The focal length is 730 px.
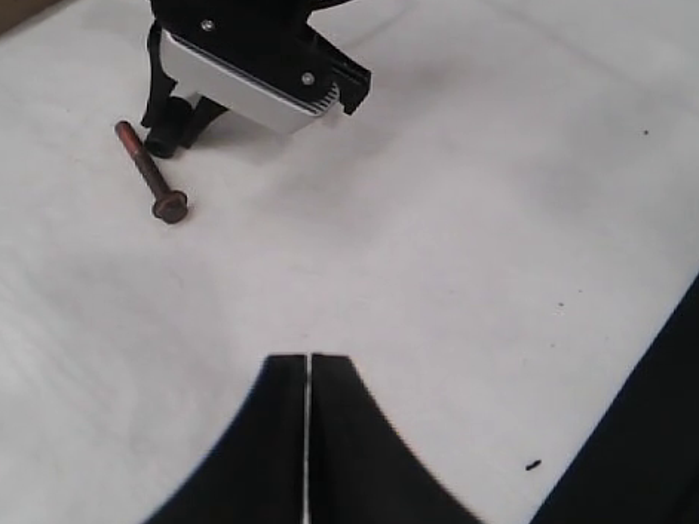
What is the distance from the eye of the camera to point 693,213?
16.88 inches

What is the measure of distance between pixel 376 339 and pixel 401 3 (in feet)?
0.769

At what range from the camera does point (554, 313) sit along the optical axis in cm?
39.4

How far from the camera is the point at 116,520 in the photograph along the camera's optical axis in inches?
13.03

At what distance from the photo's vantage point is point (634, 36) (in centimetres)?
48.4

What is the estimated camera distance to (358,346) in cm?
37.6

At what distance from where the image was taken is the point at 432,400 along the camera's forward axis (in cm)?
36.7

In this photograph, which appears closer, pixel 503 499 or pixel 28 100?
pixel 503 499

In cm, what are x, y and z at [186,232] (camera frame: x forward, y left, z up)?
(39.3, 8.9, 1.6)

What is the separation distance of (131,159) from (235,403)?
0.153 metres

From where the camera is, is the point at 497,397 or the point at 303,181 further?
the point at 303,181

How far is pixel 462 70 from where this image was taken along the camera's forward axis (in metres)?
0.459

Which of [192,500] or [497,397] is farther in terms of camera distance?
[497,397]

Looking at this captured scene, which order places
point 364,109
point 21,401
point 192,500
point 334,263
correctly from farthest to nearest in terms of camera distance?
point 364,109 → point 334,263 → point 21,401 → point 192,500

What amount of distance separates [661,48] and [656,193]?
0.371 feet

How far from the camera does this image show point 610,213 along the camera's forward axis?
1.389 ft

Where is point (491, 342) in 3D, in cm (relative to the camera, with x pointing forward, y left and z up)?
(38.3, -7.2, -4.1)

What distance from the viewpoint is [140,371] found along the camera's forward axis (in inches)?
14.15

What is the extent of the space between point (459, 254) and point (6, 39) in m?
0.304

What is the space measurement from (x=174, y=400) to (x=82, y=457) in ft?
0.157

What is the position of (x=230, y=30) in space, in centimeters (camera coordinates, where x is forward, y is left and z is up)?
(27.7, 4.6, 9.0)

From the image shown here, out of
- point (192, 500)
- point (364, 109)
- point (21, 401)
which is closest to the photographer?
point (192, 500)

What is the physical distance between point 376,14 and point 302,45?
0.207 metres
